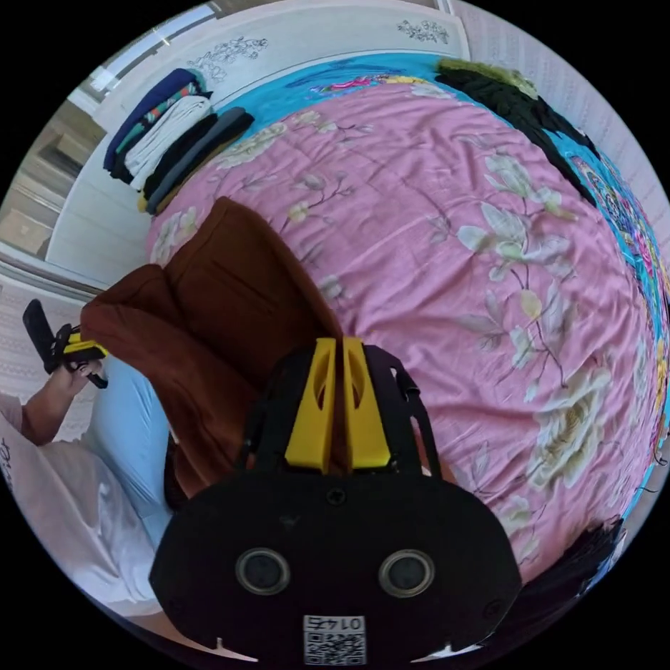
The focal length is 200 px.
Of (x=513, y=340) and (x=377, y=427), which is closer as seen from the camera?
(x=377, y=427)

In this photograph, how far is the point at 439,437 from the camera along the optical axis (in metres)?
0.193

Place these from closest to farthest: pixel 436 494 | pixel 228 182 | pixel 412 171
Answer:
pixel 436 494 → pixel 412 171 → pixel 228 182

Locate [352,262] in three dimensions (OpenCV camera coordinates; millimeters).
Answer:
(22, -91, 243)

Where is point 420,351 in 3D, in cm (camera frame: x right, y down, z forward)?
(9.5, 1.8, 21.3)

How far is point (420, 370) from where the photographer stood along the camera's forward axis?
0.210m

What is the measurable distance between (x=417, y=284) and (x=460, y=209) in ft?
0.463

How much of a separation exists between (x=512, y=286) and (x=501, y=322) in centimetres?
5.2

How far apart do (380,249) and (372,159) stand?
188mm

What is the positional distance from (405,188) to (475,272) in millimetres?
158

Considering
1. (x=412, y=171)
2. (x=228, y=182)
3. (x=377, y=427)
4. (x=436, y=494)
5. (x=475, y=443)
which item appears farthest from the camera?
(x=228, y=182)

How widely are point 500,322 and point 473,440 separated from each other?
145 millimetres

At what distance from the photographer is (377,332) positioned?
22.6 centimetres

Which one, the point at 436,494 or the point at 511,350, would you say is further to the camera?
the point at 511,350

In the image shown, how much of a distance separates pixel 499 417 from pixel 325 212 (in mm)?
358

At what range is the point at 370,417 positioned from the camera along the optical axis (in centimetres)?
7.2

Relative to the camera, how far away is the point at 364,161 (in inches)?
10.30

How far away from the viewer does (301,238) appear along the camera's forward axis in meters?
0.265

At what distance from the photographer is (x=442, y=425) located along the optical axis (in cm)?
19.5

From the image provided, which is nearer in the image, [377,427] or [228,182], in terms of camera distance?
[377,427]

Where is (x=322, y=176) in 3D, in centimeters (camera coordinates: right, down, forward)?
(-2.3, -26.6, 27.7)

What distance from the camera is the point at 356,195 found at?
25.5 centimetres

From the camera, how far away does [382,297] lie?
230 millimetres
